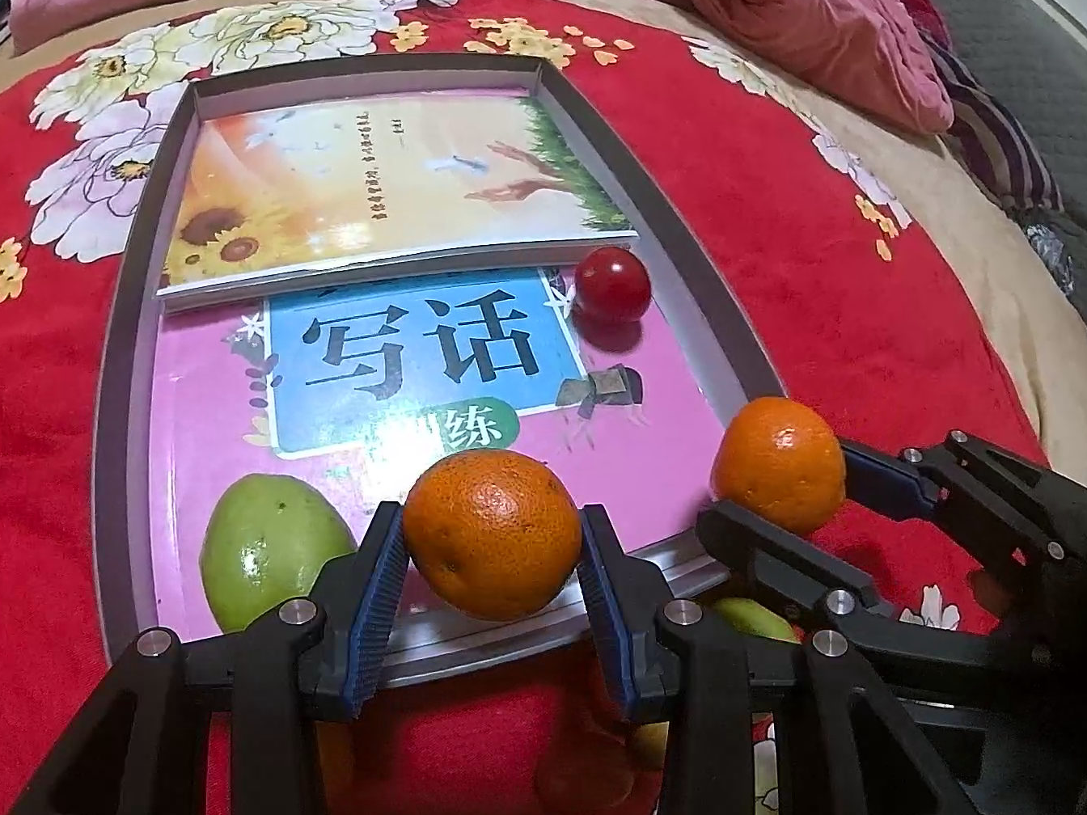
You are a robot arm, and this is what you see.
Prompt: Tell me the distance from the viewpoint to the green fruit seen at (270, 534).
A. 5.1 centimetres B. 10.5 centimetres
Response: B. 10.5 centimetres

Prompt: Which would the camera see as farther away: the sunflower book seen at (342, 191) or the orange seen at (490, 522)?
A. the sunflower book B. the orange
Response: A. the sunflower book

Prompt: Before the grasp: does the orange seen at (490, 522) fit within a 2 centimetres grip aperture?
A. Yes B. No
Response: B. No

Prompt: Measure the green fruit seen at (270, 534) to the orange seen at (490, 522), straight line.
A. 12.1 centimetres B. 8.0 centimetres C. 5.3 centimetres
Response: C. 5.3 centimetres

